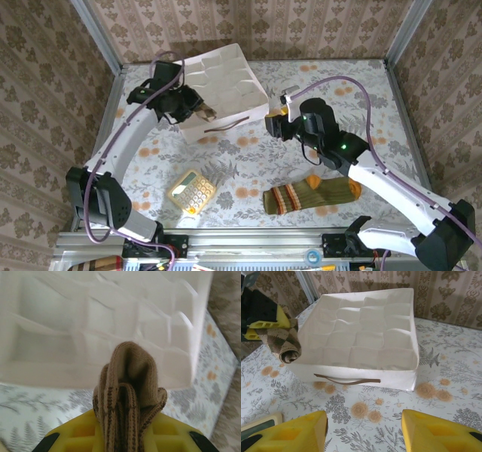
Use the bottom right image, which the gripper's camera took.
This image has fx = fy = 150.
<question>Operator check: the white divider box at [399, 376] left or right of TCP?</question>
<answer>right</answer>
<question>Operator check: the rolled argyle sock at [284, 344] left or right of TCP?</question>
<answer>left</answer>
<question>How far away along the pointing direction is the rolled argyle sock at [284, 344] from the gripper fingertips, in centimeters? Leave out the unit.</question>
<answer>14.7</answer>
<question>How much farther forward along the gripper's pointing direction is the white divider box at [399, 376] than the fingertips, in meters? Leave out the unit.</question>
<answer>0.193</answer>
